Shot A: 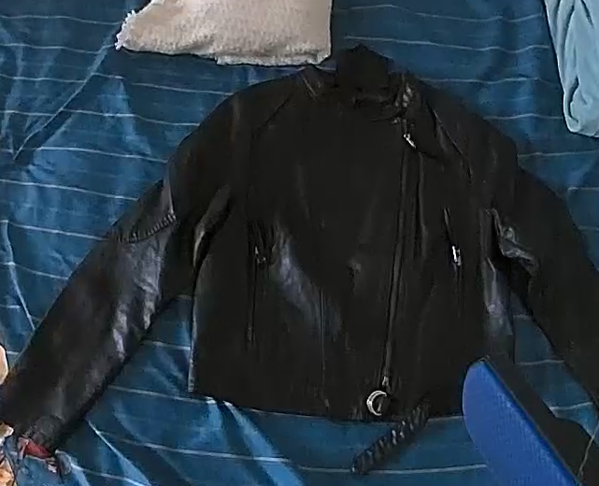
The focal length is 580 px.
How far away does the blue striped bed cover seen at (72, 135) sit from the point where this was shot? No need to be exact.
95 centimeters
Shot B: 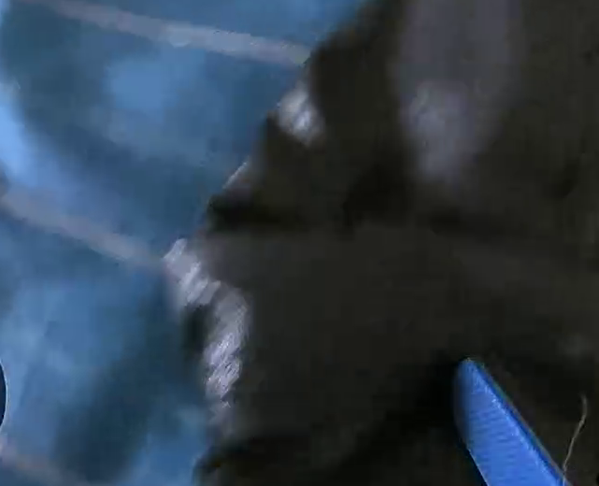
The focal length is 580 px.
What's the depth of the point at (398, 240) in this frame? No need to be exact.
13 centimeters
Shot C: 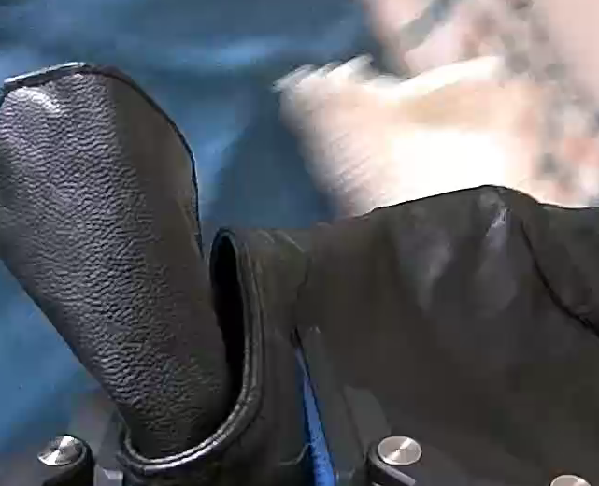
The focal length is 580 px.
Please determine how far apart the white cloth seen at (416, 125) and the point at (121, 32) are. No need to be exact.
26 centimeters
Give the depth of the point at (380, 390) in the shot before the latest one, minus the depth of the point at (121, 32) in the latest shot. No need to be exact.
-25 centimeters
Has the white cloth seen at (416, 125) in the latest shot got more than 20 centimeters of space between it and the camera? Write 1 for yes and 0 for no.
1
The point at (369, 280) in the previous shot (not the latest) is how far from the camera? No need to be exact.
12 centimeters
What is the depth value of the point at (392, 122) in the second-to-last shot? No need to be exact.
13 centimeters
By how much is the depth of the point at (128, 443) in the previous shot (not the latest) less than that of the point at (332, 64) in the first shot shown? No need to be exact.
88 centimeters
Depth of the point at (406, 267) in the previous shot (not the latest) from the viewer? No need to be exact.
12 centimeters
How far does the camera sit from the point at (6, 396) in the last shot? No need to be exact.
27 centimeters
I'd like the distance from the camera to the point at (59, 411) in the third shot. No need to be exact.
29 centimeters
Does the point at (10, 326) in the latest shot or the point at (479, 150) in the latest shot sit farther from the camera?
The point at (479, 150) in the latest shot
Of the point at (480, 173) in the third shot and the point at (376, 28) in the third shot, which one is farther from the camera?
The point at (376, 28) in the third shot
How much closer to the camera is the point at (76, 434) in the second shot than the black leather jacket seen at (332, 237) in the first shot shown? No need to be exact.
77 centimeters
